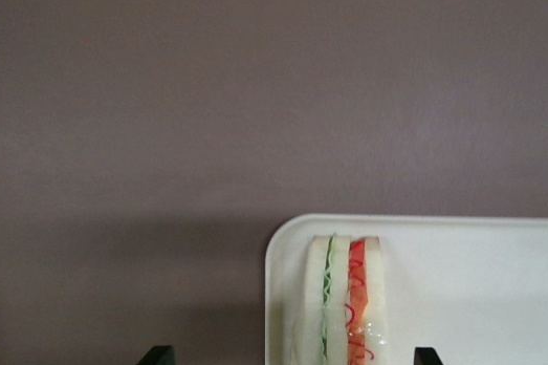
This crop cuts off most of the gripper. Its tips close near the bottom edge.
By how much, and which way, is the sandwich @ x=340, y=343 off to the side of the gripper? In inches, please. Right 0.8 in.
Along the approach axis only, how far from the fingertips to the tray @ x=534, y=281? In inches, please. 5.3 in.
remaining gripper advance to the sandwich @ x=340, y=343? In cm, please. 6.5 cm.
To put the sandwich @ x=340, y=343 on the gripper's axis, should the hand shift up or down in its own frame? Down.
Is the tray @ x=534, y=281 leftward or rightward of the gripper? Right.
